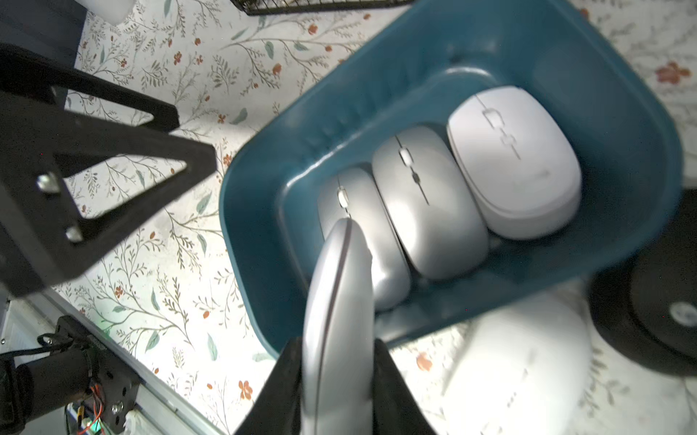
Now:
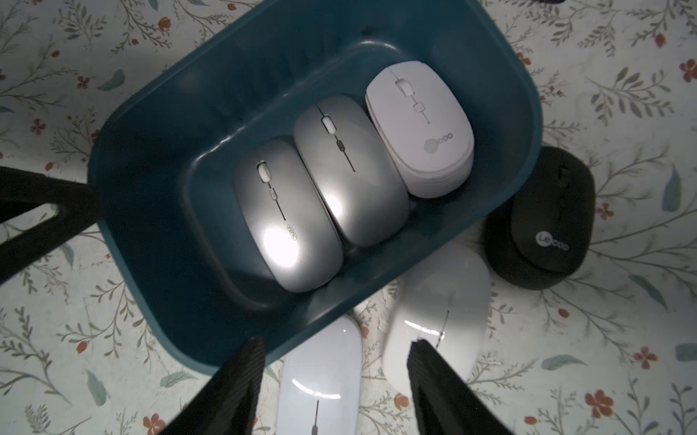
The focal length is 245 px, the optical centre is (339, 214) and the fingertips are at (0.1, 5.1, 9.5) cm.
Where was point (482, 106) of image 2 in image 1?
[597, 141]
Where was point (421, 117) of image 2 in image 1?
[510, 152]
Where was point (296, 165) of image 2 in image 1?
[372, 194]
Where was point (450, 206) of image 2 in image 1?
[540, 251]
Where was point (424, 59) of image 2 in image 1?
[522, 85]
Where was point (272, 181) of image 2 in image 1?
[349, 207]
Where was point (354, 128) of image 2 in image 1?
[431, 160]
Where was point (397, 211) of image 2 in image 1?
[474, 248]
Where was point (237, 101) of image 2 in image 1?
[325, 134]
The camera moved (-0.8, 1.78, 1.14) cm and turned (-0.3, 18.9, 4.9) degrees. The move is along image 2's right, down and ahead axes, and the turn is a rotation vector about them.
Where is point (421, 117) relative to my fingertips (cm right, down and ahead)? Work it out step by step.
Match in image 1: (510, 152)
Lens distortion: small, but non-square pixels can throw off triangulation
Depth by eye ~ 17.3 cm
Right of the camera ~ 5.8 cm
Down from the camera ~ -6.4 cm
From the fingertips = (right, down, depth) - fingertips = (5.8, -6.4, 17.3) - (0.1, 5.1, 9.5) = (5.7, -11.5, 7.8) cm
Would the fingertips close on that exact spot? no
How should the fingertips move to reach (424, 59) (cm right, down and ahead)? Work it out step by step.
Match in image 1: (522, 85)
Lens distortion: small, but non-square pixels can throw off triangulation
Depth by eye ~ 19.1 cm
Right of the camera ~ 6.6 cm
Down from the camera ~ -11.3 cm
From the fingertips = (right, down, depth) - fingertips = (6.6, -11.3, 19.1) - (0.1, 5.1, 9.5) = (6.5, -16.4, 9.6) cm
Would the fingertips close on that exact spot? no
